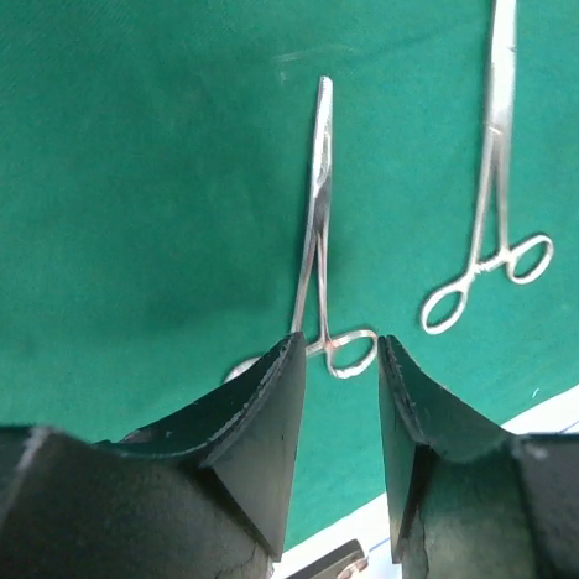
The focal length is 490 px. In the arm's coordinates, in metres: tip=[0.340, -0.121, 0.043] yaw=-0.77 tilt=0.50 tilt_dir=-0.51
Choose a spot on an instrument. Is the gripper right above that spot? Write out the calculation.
Instrument: pixel (495, 149)
Spot straight below the gripper: (312, 294)
Error right in the picture ≈ 0.068 m
Error up in the picture ≈ 0.038 m
Picture right, in the arm's axes = (cos(yaw), sin(yaw)) = (cos(-0.77), sin(-0.77)) = (0.718, -0.696)
Picture up, in the arm's axes = (-sin(yaw), cos(yaw)) = (0.696, 0.718)
Move = error right × picture right + error up × picture up = 0.068 × (0.718, -0.696) + 0.038 × (0.696, 0.718) = (0.075, -0.020) m
Goal = tip + move = (0.340, -0.121) + (0.075, -0.020) = (0.415, -0.141) m
Length of the move = √(0.075² + (-0.020)²) = 0.078 m
Lined up (within 0.02 m)? 0.078 ≥ 0.02, so no
